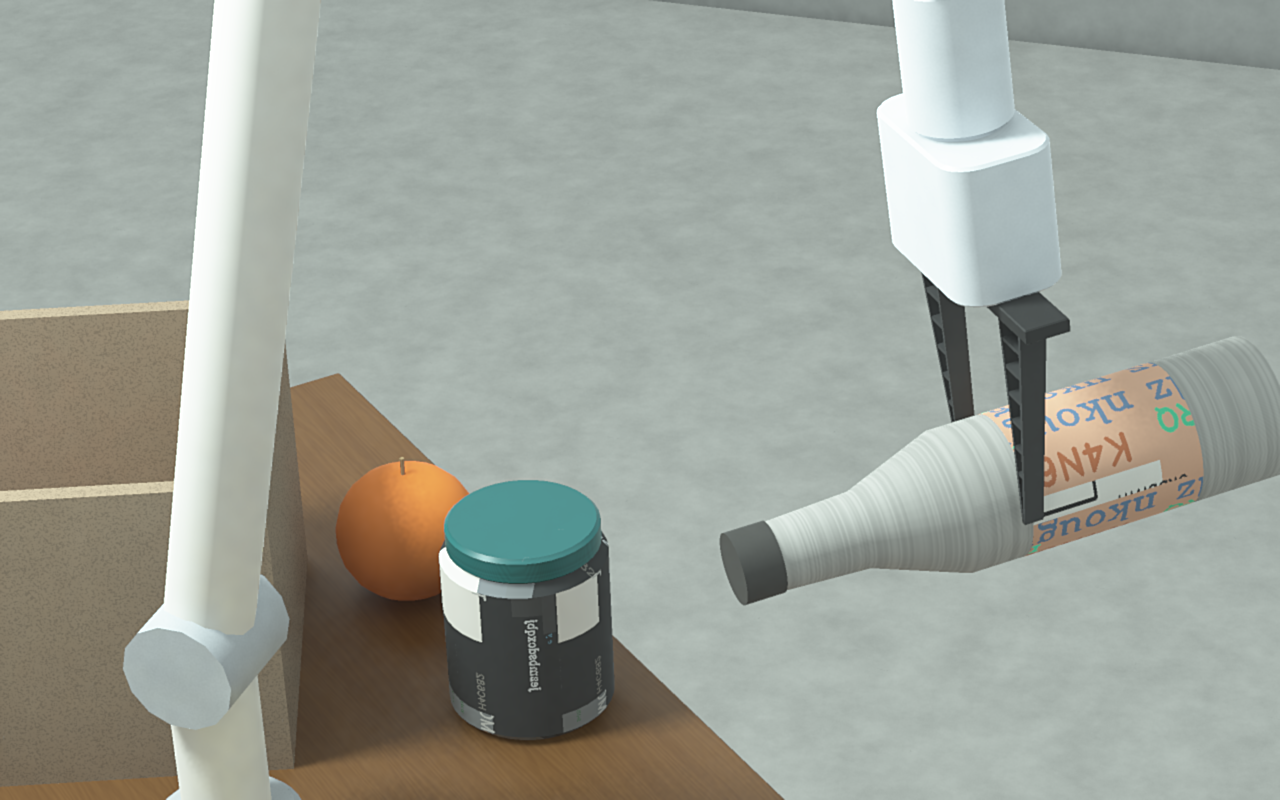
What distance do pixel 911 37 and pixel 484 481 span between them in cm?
243.3

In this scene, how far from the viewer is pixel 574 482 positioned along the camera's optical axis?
3.500m

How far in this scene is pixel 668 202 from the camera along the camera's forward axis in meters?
4.135

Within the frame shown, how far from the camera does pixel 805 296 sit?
152.87 inches

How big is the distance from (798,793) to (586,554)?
59.02 inches

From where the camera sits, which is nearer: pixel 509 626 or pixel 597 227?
pixel 509 626

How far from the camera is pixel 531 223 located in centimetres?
409.2

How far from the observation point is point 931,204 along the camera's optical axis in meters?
1.122

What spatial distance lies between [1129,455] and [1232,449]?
45mm

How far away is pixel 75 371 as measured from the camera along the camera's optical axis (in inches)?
64.38

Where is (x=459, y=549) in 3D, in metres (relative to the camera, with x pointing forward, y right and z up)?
(1.514, -0.091, -0.075)

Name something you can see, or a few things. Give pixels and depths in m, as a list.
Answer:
- bottle (1089,476): 1.187 m

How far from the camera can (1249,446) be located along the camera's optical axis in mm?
1205

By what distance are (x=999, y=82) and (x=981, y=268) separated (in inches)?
2.72

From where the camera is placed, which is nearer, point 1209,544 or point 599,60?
point 1209,544

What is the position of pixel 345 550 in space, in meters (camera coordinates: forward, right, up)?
(1.649, -0.162, -0.083)

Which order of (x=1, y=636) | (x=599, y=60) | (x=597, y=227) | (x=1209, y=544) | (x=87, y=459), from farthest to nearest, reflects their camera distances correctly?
(x=599, y=60)
(x=597, y=227)
(x=1209, y=544)
(x=87, y=459)
(x=1, y=636)

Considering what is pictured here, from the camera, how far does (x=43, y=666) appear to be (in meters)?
1.502
